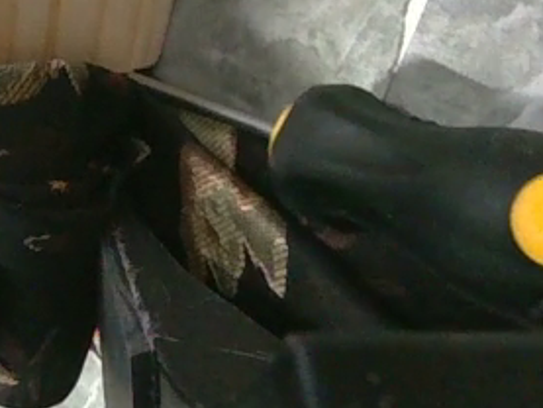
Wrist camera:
[request] Need to know the nearer one: point column 461, row 173 or point column 375, row 50.
[reply] Point column 461, row 173
[request] Tell me the distance from the viewpoint to point column 95, row 75. Report lengths in metres.
[reply] ~0.129 m
[request] How far off is point column 442, row 236 from whoever took this picture, in metres?
[reply] ~0.096 m
[request] How far away from the viewer does point column 281, row 130 sit, in metres?
[reply] ~0.110 m
[request] distance camera point column 351, row 20
Report lengths in metres.
[reply] ~0.119 m
